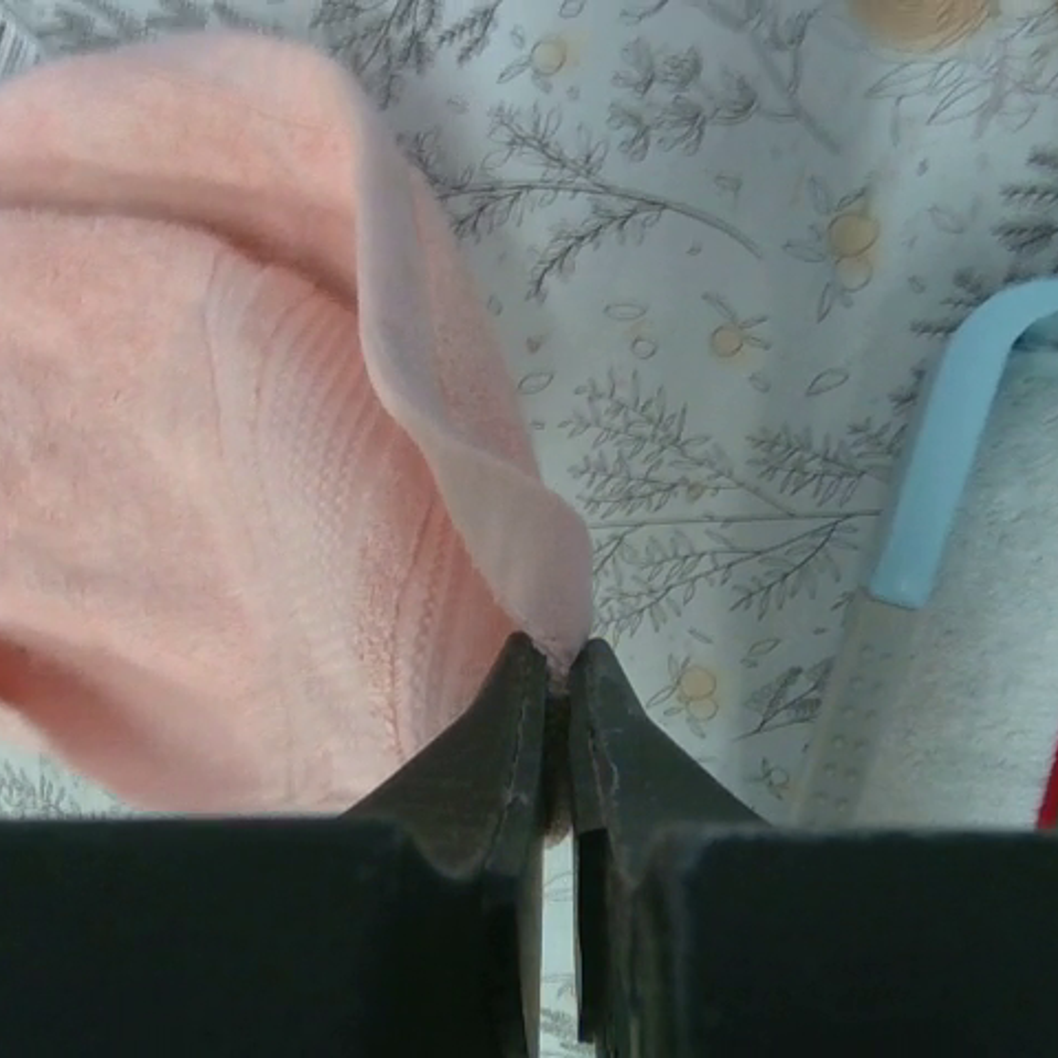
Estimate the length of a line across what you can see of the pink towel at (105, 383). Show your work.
Real size ≈ 20.7 cm
Opposite edges: (105, 56), (105, 781)
Size in the image = 781 - 56 = 725 px
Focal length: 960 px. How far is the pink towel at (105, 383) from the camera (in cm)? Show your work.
Depth = focal length * real size / size in the image = 960 * 20.7 / 725 = 27.4 cm
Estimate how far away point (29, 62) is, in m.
0.274
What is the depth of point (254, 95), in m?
0.246
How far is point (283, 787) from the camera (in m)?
0.277
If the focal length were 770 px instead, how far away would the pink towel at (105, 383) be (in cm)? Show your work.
Depth = focal length * real size / size in the image = 770 * 20.7 / 725 = 22.0 cm
